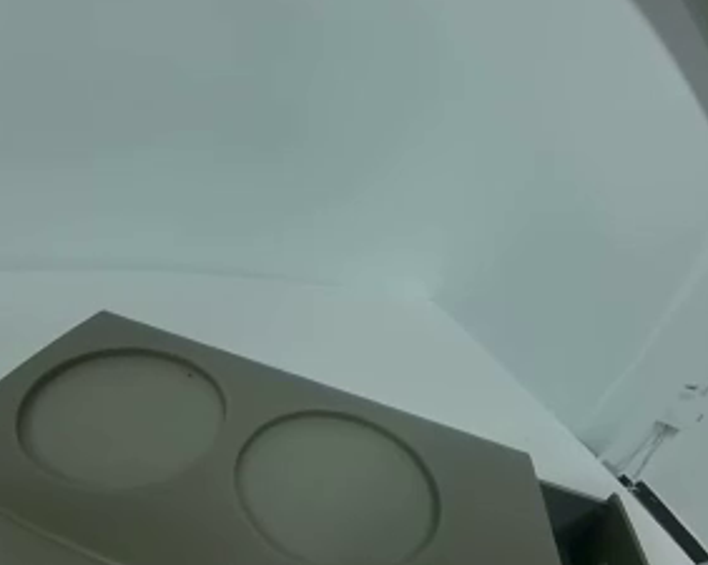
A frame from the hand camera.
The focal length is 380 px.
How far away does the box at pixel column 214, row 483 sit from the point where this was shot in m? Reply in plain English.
Looking through the camera, the box at pixel column 214, row 483 is about 0.118m away.
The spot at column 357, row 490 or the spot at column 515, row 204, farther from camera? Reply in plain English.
Of the spot at column 357, row 490 and the spot at column 515, row 204, the more distant from the viewpoint is the spot at column 515, row 204.
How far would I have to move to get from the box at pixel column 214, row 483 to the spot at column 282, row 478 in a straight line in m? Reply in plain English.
The spot at column 282, row 478 lies at a distance from the box at pixel column 214, row 483 of about 0.026m.
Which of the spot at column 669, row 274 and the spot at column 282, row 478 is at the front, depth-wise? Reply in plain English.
Comparing how far the spot at column 669, row 274 and the spot at column 282, row 478 are from the camera, the nearer is the spot at column 282, row 478.
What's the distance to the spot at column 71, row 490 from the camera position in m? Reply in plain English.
The distance from the camera to the spot at column 71, row 490 is 0.099m.
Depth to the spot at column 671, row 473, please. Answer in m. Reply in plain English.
The estimated depth of the spot at column 671, row 473 from the camera is 1.324m.
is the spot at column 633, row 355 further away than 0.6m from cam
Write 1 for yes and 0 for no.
1
